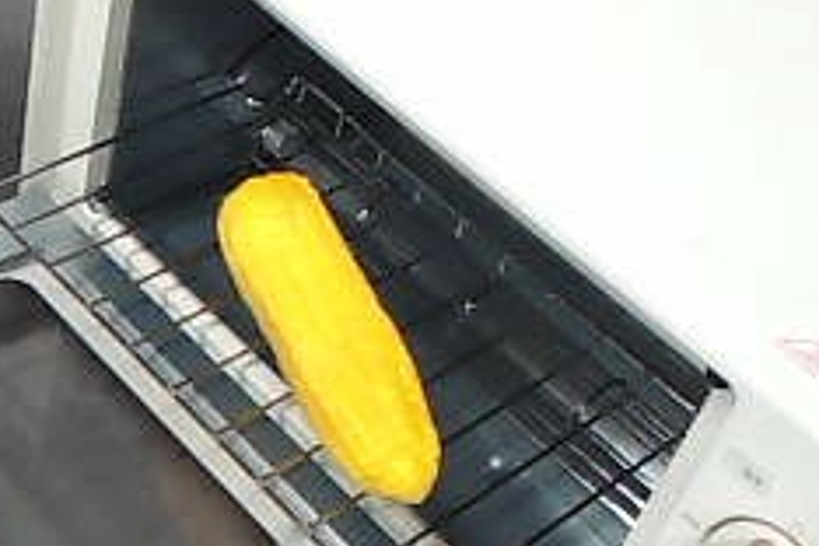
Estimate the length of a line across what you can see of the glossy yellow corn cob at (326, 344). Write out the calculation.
Physical span: about 3.8 cm
Edges: (281, 370), (382, 312)
Apparent span = sqrt((382 - 281)^2 + (370 - 312)^2) = 116 px
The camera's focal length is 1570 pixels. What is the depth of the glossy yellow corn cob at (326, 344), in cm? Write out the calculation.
Depth = focal length * physical span / apparent span = 1570 * 3.8 / 116 = 51.4 cm
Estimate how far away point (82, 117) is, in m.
0.601
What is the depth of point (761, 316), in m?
0.421
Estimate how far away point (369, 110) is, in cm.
65.7
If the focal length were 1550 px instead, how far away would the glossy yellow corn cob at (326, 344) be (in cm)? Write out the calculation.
Depth = focal length * physical span / apparent span = 1550 * 3.8 / 116 = 50.8 cm
